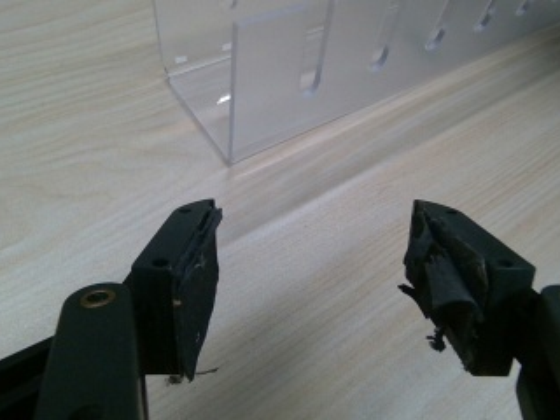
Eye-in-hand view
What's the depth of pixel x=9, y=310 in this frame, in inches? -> roughly 5.2 inches
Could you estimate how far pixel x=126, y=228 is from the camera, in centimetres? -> roughly 15.5 centimetres
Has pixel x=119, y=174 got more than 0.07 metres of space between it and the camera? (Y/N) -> Y
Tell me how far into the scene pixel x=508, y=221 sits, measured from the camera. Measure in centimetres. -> roughly 18.3 centimetres
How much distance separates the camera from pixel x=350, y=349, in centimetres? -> roughly 14.1 centimetres
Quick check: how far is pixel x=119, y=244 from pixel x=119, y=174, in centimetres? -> roughly 3.5 centimetres
